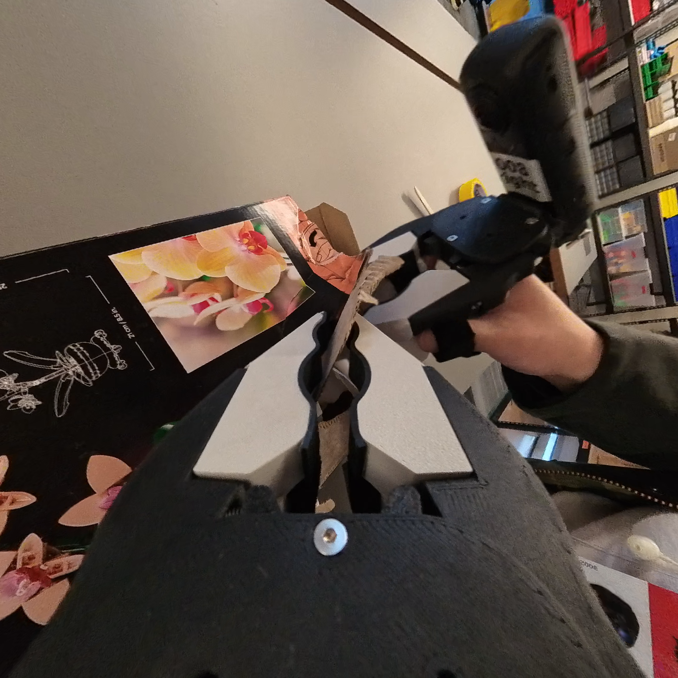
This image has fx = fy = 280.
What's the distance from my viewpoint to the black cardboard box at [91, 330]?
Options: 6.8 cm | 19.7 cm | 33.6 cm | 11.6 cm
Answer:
11.6 cm
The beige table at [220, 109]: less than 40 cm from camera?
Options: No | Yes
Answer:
Yes
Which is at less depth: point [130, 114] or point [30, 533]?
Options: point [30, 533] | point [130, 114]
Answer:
point [30, 533]
